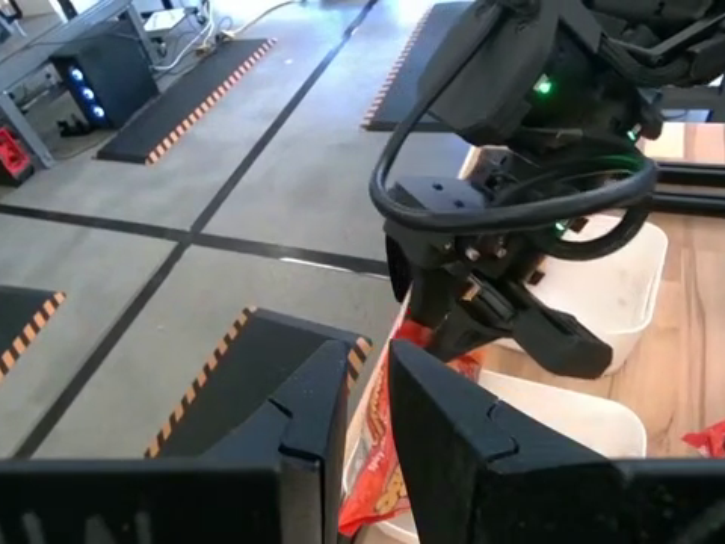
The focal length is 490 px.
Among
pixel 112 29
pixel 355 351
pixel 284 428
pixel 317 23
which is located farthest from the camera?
pixel 317 23

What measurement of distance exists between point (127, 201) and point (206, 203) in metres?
0.496

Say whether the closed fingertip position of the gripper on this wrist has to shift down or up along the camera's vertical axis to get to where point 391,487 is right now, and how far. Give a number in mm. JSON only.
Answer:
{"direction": "down", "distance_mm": 137}

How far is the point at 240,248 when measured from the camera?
2.029 m

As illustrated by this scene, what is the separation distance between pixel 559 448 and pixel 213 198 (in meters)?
2.422

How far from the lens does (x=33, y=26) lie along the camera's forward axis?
123.63 inches

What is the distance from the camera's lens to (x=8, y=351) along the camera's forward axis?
1844 millimetres

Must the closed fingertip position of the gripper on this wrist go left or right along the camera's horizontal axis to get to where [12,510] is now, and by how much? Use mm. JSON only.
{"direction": "left", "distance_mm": 26}

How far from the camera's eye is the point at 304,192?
2227mm

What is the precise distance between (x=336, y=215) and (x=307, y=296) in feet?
1.483

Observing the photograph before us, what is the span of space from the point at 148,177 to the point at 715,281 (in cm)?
262.7

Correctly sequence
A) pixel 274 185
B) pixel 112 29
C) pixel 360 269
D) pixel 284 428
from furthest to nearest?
1. pixel 112 29
2. pixel 274 185
3. pixel 360 269
4. pixel 284 428

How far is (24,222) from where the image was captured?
2.517 m

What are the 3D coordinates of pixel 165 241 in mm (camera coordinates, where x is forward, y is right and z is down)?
(2173, -906, -143)

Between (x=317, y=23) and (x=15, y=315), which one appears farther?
(x=317, y=23)

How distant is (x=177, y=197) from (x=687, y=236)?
2.270 m

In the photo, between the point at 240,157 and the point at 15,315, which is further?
the point at 240,157

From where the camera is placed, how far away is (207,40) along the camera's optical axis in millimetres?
3716

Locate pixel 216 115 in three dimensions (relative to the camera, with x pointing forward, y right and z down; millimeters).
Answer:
(2938, -898, -961)

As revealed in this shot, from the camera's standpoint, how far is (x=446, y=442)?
7.0 cm

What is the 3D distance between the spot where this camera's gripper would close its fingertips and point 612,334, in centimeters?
36.9

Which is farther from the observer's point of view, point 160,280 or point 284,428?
point 160,280

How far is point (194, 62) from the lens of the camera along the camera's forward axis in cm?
359.2

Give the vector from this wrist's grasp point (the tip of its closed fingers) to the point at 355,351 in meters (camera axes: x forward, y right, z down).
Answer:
(1.461, -0.026, 0.234)

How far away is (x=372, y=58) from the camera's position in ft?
9.968

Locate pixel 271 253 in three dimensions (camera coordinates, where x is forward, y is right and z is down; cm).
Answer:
(198.0, -37.7, -7.8)

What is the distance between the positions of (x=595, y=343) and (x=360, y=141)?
2294 millimetres
